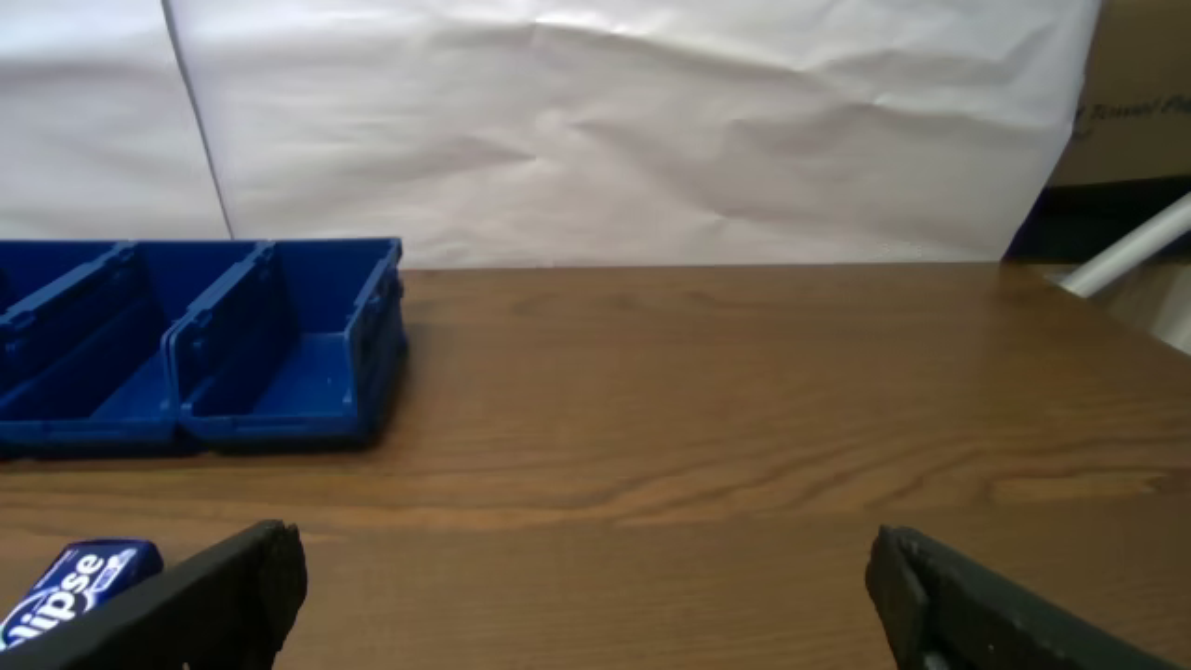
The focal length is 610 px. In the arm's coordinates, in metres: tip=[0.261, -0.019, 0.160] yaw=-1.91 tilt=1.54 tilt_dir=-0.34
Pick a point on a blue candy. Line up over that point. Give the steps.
Blue candy: at (67, 581)
Going straight down, the gripper lands: below the image
Gap right in the image ≈ -0.217 m
Gap up in the image ≈ 0.092 m
Image right, in the arm's axes = (cos(yaw), sin(yaw)) = (cos(-1.91), sin(-1.91)) = (-0.333, -0.943)
Image up, in the arm's axes = (-sin(yaw), cos(yaw)) = (0.943, -0.333)
Move = gap right * image right + gap up * image up = -0.217 * (-0.333, -0.943) + 0.092 * (0.943, -0.333) = (0.159, 0.174) m
Goal = tip + move = (0.261, -0.019) + (0.159, 0.174) = (0.420, 0.155) m
Length of the move = sqrt(0.159^2 + 0.174^2) = 0.236 m
Lined up to begin with (within 0.02 m)? 0.236 >= 0.02, so no
